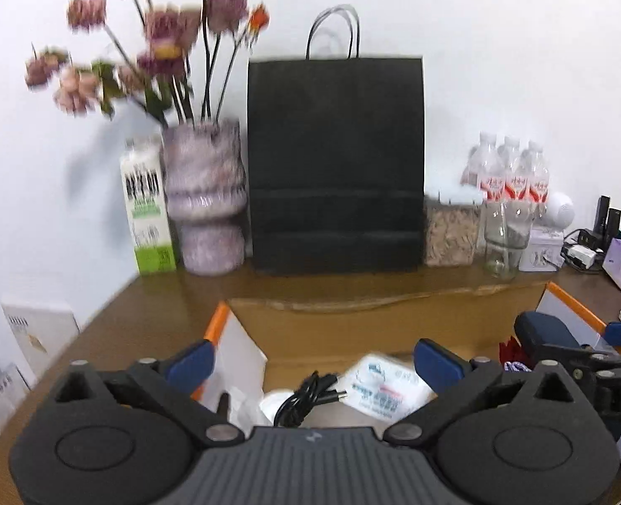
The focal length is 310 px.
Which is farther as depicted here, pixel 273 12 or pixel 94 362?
pixel 273 12

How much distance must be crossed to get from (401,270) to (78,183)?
68.9 cm

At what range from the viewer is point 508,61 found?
44.0cm

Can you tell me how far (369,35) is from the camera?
447 millimetres

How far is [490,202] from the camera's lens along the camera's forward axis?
1.519 ft

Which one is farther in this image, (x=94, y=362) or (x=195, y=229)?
(x=195, y=229)

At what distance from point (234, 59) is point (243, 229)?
1.001 ft

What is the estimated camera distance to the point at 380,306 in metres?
0.263

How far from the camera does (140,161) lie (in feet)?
1.439

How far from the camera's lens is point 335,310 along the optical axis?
263 millimetres

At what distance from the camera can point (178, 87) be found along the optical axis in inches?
14.14

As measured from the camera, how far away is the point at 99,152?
524 millimetres

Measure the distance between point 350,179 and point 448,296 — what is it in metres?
0.234

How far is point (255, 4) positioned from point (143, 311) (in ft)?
1.785

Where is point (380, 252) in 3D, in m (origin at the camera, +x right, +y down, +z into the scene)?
(0.104, -0.001, 0.461)

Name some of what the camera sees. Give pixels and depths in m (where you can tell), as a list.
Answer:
- black cable (305, 399)
- open cardboard box (359, 323): 0.268 m
- flower vase (207, 198): 0.434 m
- black paper bag (336, 164): 0.428 m
- milk carton (148, 206): 0.463 m
- white tissue packet (385, 386): 0.194 m

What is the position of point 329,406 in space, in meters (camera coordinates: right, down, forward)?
(0.012, 0.097, 0.181)

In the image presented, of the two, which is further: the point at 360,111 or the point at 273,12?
the point at 273,12
